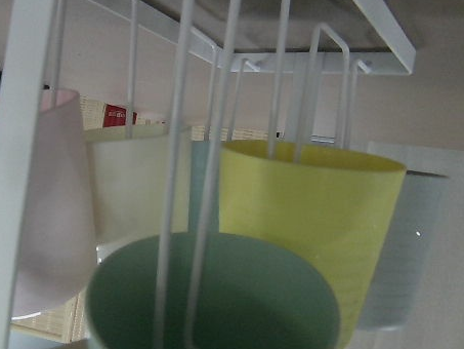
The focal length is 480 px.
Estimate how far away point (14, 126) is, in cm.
14.5
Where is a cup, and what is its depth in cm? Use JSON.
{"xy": [266, 308], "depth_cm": 17.5}
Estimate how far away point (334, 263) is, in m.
0.176
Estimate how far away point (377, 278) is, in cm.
23.2
